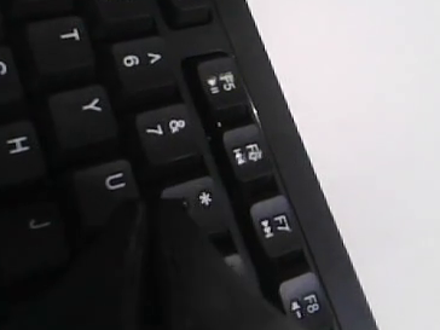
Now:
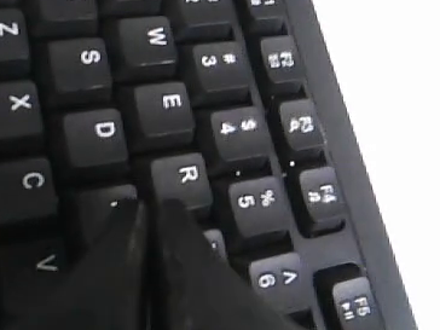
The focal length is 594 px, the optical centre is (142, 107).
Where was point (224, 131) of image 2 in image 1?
out of view
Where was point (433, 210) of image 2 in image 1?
[314, 27]
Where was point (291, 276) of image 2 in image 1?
[155, 59]
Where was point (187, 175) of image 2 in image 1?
out of view
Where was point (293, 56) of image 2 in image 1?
out of view
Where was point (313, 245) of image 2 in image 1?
[180, 37]
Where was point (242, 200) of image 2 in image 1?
out of view
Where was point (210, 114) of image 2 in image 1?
out of view
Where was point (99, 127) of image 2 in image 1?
out of view
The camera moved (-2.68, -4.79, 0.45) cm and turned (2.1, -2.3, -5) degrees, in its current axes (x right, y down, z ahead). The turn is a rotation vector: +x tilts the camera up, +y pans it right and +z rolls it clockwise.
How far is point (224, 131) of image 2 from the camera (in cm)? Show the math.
Same point in image 1: out of view, so can't triangulate
Estimated depth ≈ 15.5 cm
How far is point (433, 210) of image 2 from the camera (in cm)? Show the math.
Same point in image 1: (314, 27)
Lens distortion: small
Without the rotation = (314, 27) rotated by (-2.1, 2.3, 5) degrees = (345, 65)
Disparity in y = 65 − 210 = -145 px
Pixels from centre = 65 − 107 = -42 px
Depth = (focal length × move down − pixels from centre × move ahead) ÷ disparity = (594 × (-4.79) − (-42) × 0.45) ÷ (-145) = (-2845.26 − (-18.9)) ÷ (-145) = -2826.36 ÷ (-145) = 19.5 cm
